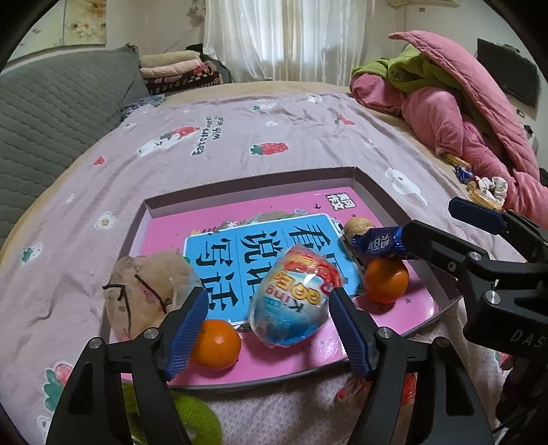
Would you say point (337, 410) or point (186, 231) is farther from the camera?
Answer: Point (186, 231).
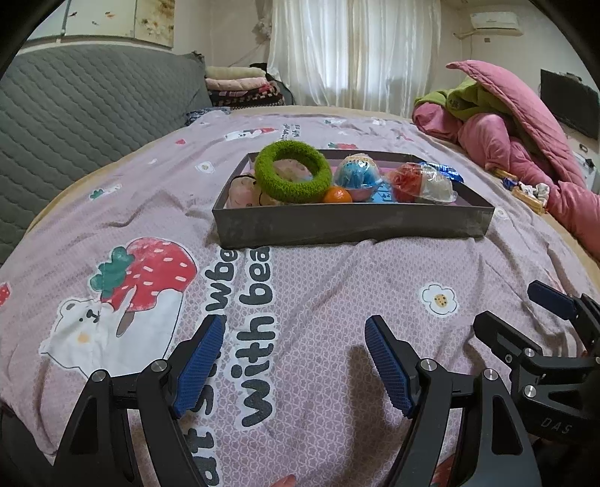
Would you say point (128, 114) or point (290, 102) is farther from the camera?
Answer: Point (290, 102).
